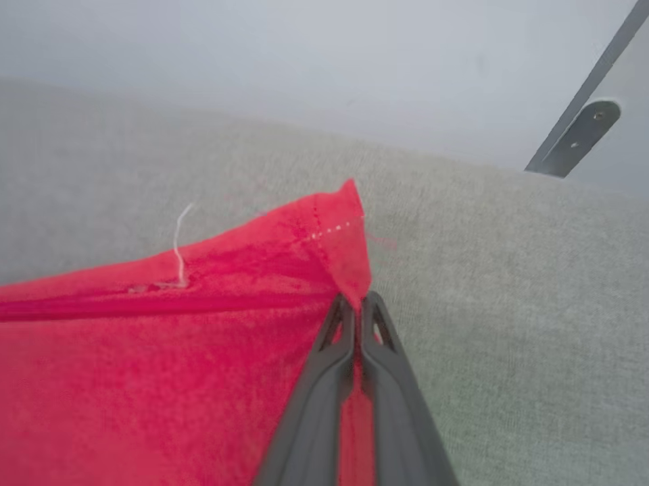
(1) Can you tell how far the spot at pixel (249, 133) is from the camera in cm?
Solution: 24.2 cm
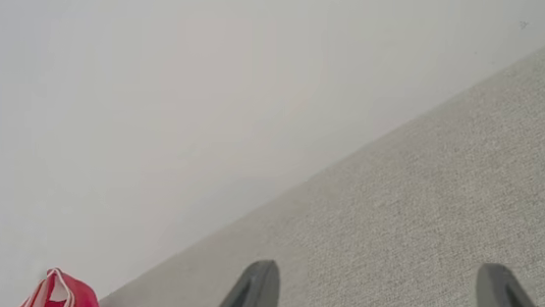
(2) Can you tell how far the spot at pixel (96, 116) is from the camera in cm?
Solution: 73.3 cm
